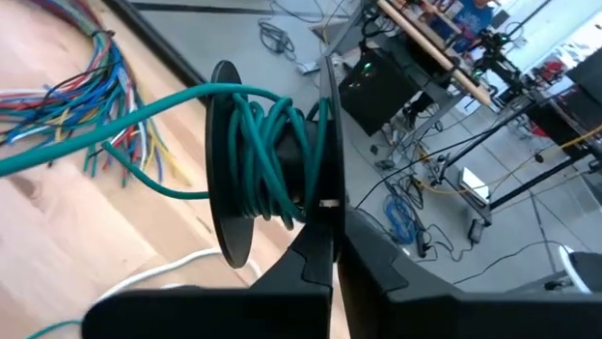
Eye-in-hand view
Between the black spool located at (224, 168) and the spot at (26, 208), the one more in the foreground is the black spool located at (224, 168).
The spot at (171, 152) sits 0.350 m from the camera.
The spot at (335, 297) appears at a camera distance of 0.357 m.
